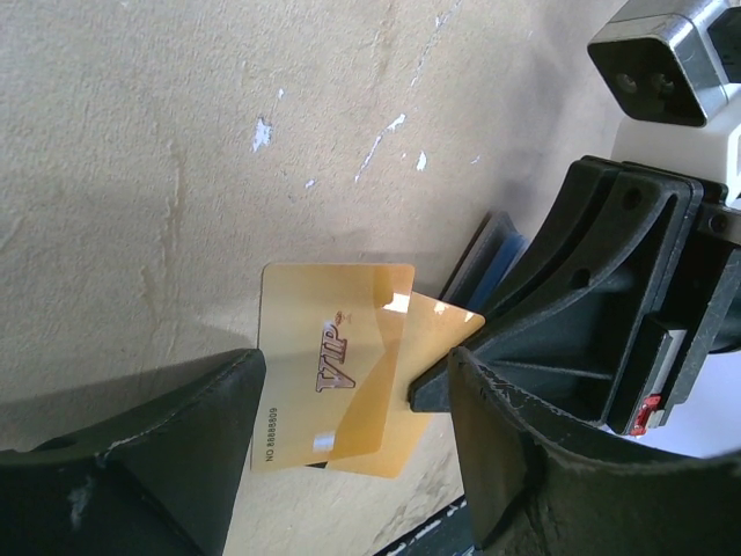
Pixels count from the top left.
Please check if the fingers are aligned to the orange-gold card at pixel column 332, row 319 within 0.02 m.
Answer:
yep
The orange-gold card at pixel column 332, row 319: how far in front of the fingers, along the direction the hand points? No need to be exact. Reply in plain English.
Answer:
Counting only the direction the gripper points, the orange-gold card at pixel column 332, row 319 is ahead of the jaw tips by 0.02 m.
